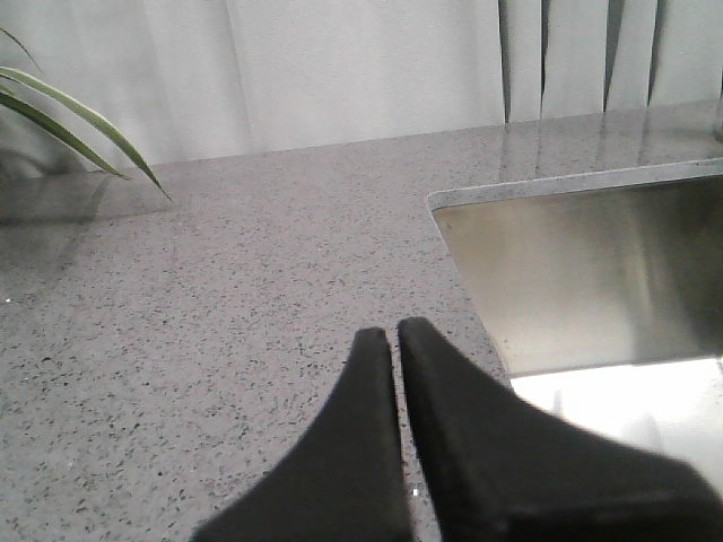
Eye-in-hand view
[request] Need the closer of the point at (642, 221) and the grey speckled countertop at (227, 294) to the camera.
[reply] The grey speckled countertop at (227, 294)
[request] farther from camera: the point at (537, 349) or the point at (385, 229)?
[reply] The point at (537, 349)
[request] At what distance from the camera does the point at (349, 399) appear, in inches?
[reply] 3.1 inches
